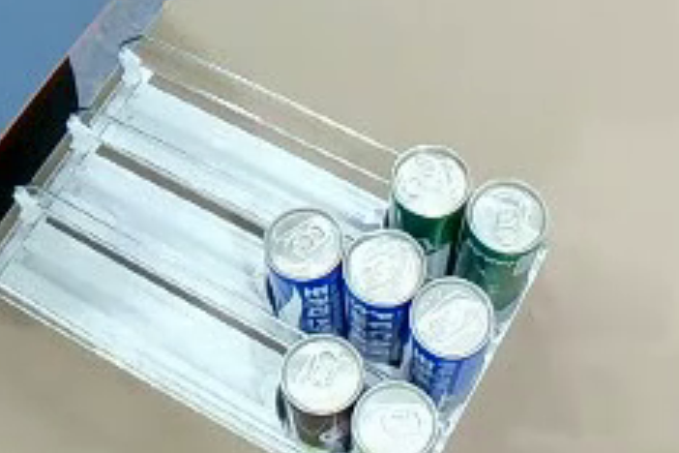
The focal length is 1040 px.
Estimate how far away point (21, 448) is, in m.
0.763
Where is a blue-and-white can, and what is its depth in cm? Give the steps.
Pixel: (451, 315)
Edges: (414, 341), (489, 346)
Span in pixels = √((489 - 414)² + (346 - 341)²) = 75 px
True span ≈ 4.7 cm
Distance from the camera = focal length × true span / span in pixels = 1040 × 4.7 / 75 = 65.2 cm
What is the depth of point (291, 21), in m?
0.880
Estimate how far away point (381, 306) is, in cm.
63.0
